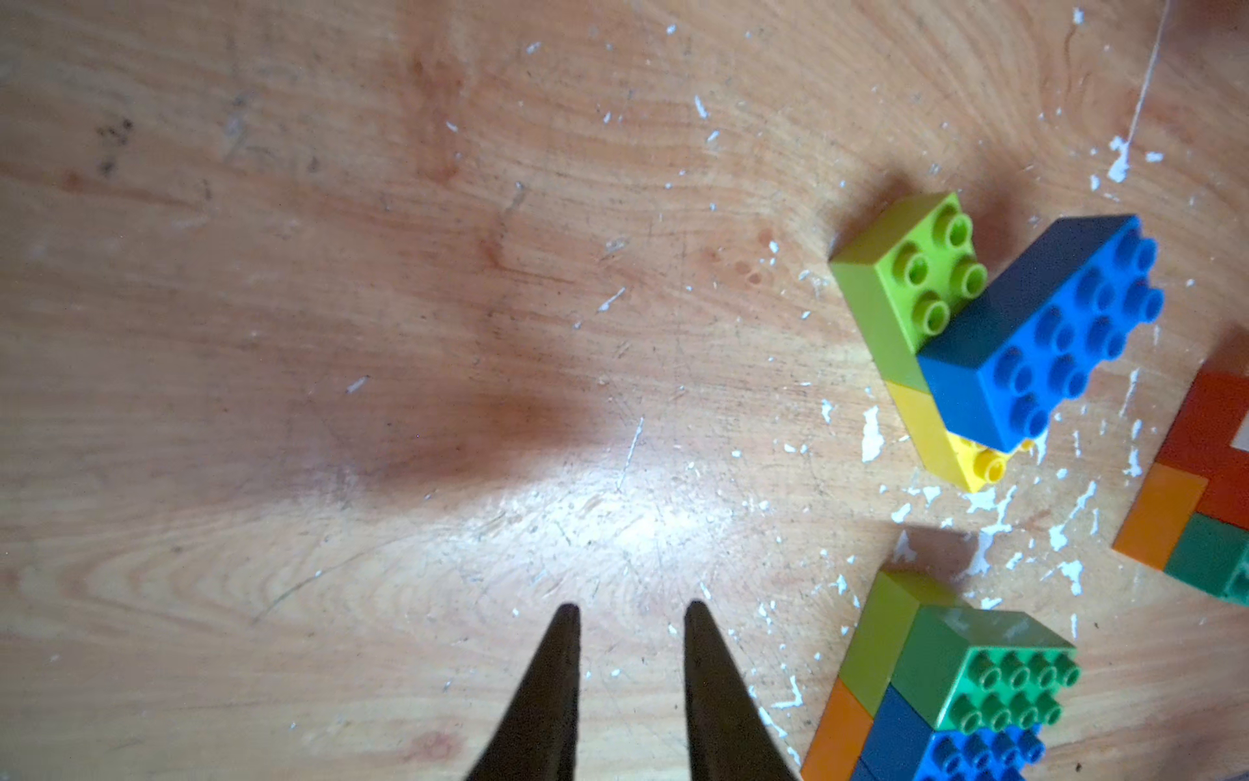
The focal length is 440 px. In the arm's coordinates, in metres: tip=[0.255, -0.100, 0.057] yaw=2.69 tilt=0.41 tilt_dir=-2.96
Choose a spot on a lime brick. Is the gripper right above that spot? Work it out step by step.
Lime brick: at (908, 272)
Where the gripper would land: (585, 524)
Offset right in the picture ≈ 0.087 m
Offset up in the picture ≈ 0.070 m
Picture right, in the arm's axes = (cos(yaw), sin(yaw)) = (cos(2.69), sin(2.69)) = (-0.900, 0.436)
Picture up, in the arm's axes = (-sin(yaw), cos(yaw)) = (-0.436, -0.900)
Move = offset right · picture right + offset up · picture up = 0.087 · (-0.900, 0.436) + 0.070 · (-0.436, -0.900) = (-0.109, -0.025) m
Goal = tip + move = (0.255, -0.100) + (-0.109, -0.025) = (0.146, -0.125) m
Length of the move = √((-0.109)² + (-0.025)²) = 0.112 m
Lined up (within 0.02 m)? 0.112 ≥ 0.02, so no
